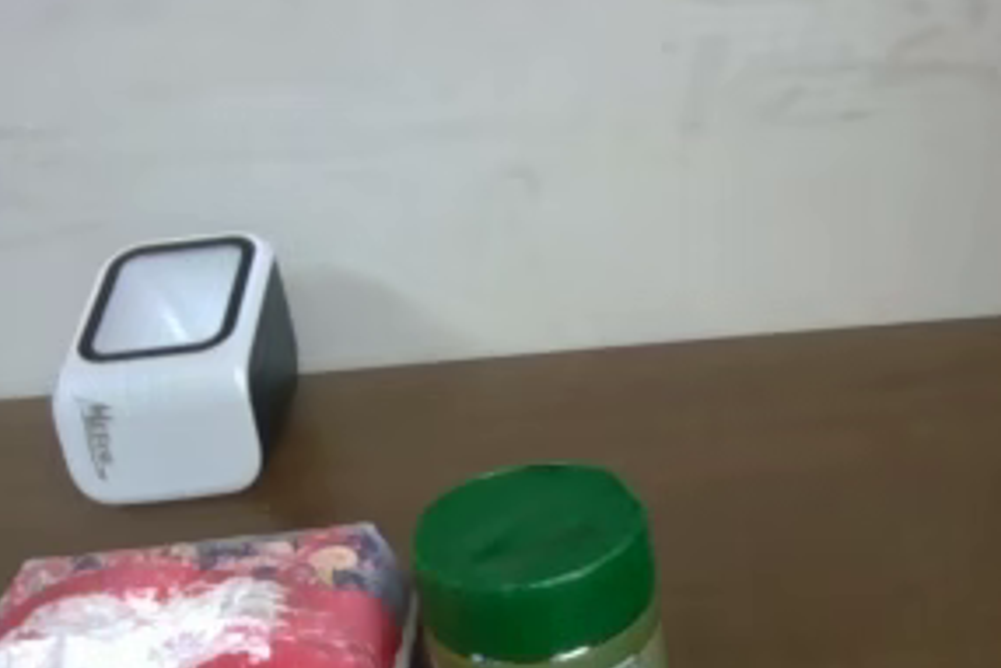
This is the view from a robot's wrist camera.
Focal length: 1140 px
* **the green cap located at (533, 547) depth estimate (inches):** 12.0
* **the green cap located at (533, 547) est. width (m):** 0.064
